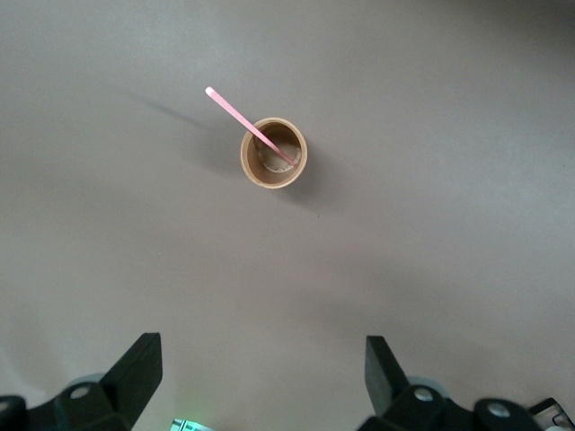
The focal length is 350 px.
The sideways correction needed to align the end effector with the pinkish-red chopstick seen at (248, 126) is 35 mm left.
To be level with the pinkish-red chopstick seen at (248, 126), the gripper must still advance 262 mm.
